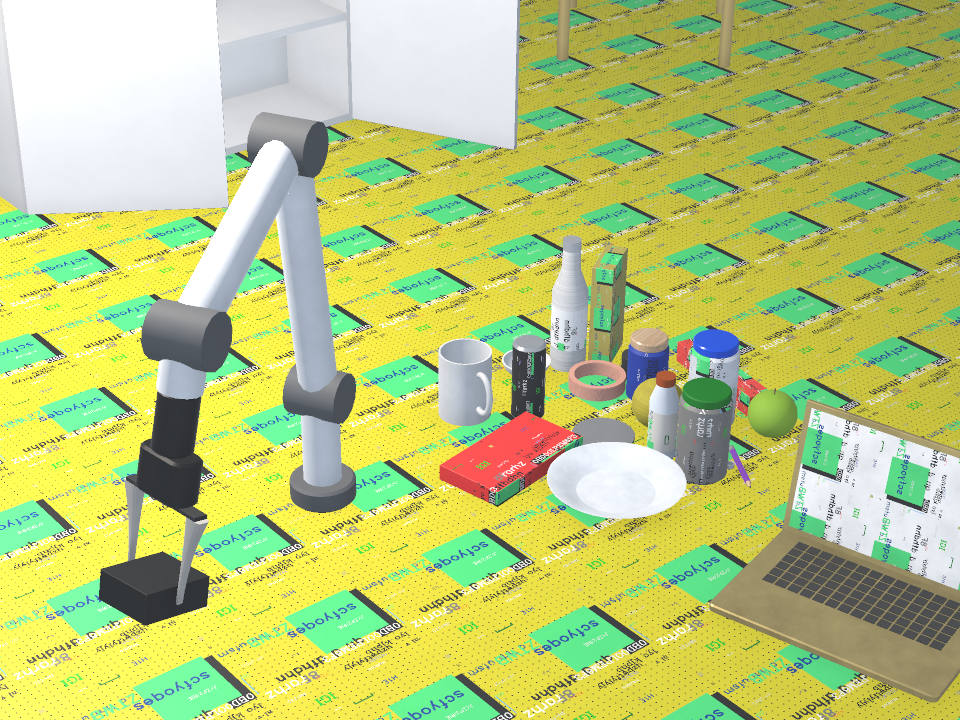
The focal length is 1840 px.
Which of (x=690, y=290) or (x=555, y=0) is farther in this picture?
(x=555, y=0)

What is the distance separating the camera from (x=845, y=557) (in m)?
2.590

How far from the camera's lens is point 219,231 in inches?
88.91

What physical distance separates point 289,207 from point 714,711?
0.851 m

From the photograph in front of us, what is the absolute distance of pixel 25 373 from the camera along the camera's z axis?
3.036 meters

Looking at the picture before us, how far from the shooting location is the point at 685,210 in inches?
142.45

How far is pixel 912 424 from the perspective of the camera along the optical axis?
2.927 m

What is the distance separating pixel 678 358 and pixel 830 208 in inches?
28.27

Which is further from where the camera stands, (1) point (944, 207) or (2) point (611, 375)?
(1) point (944, 207)

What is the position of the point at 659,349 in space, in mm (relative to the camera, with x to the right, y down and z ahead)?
(285, -17, 2919)

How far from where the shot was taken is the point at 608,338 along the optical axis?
304.4 cm

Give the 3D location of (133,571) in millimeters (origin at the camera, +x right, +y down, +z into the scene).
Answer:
(-430, 263, 2279)

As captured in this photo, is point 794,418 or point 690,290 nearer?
point 794,418

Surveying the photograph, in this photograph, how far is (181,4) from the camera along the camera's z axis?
11.119 feet

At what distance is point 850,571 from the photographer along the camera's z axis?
2559 millimetres

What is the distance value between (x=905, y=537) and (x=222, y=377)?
114.8cm

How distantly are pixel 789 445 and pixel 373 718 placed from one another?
896mm
